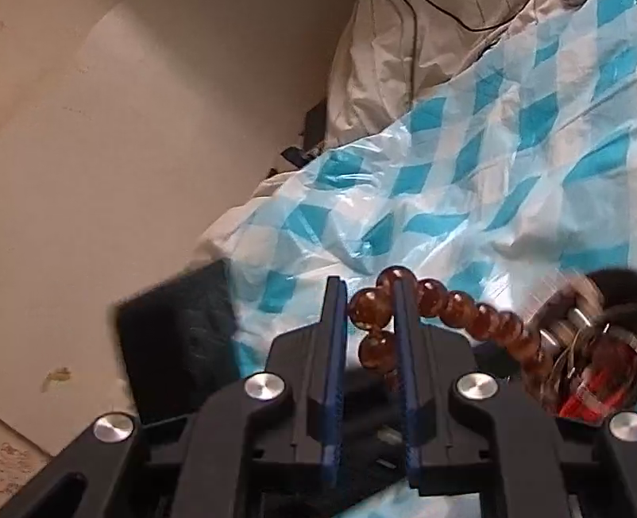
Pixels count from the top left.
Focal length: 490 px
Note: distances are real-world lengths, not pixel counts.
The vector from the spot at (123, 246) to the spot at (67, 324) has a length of 7.4 in.
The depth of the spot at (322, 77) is 42.8 in.
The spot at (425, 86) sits 29.8 in from the camera.
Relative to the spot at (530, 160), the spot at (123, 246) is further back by 17.9 in.
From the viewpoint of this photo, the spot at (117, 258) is 34.7 in away.
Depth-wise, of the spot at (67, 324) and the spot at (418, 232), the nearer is the spot at (418, 232).
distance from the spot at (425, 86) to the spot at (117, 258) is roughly 25.3 in
